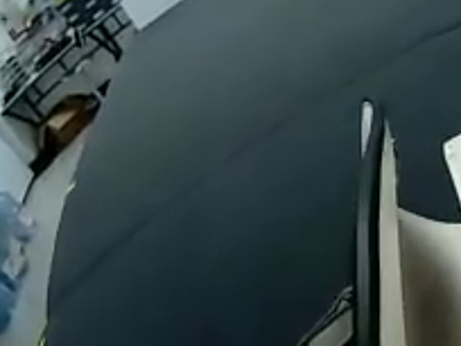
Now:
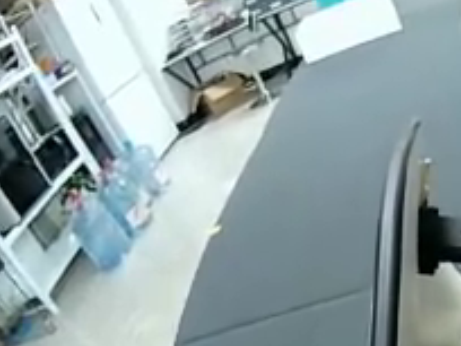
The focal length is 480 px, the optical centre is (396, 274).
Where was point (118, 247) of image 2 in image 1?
[4, 303]
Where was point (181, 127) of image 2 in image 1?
[35, 167]
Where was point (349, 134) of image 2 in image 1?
[195, 52]
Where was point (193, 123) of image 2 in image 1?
[45, 160]
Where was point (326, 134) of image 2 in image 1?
[171, 63]
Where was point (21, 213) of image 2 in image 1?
out of view
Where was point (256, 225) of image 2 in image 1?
[112, 161]
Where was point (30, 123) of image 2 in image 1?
out of view
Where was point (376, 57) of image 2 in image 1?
out of view
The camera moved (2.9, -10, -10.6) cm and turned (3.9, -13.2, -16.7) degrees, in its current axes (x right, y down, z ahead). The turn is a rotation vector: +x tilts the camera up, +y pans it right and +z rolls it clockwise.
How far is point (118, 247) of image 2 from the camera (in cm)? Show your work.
In image 1: (4, 303)
Lens distortion: too large to triangulate
Estimated depth ≈ 281.2 cm
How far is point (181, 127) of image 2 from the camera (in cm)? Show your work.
In image 1: (35, 167)
Lens distortion: too large to triangulate
Estimated depth ≈ 460.8 cm
